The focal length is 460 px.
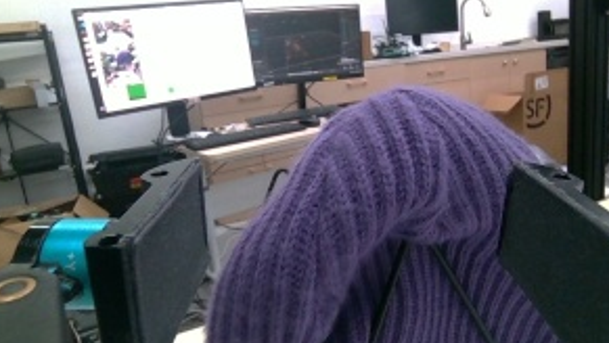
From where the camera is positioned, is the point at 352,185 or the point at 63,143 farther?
the point at 63,143

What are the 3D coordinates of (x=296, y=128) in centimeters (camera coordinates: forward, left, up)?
(171.1, 3.1, 16.2)

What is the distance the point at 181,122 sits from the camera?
1.825 m

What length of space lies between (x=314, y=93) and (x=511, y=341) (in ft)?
8.527

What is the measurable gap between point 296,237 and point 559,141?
332.0 centimetres

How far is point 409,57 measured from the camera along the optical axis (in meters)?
2.984

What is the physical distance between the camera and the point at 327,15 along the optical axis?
1.997m

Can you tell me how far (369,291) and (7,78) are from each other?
315.2cm

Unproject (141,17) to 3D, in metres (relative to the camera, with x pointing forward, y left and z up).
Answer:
(1.590, 0.572, 0.540)

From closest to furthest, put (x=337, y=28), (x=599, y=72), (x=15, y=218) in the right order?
(x=599, y=72) < (x=337, y=28) < (x=15, y=218)

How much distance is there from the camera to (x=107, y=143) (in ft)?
9.495

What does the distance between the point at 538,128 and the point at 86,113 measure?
2888 mm

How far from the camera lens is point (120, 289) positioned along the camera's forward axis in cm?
7.0

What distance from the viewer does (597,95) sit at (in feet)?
4.497

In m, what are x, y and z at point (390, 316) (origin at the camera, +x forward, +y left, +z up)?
(0.183, -0.035, -0.058)

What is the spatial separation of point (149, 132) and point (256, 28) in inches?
54.37

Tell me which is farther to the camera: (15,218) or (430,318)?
(15,218)

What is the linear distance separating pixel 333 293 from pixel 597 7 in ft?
5.049

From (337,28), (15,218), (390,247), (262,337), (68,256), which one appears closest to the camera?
(68,256)

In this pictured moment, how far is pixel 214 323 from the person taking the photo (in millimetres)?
138

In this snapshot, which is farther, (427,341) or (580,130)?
(580,130)

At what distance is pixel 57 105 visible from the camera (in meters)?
2.599

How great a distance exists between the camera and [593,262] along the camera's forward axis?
0.075 meters
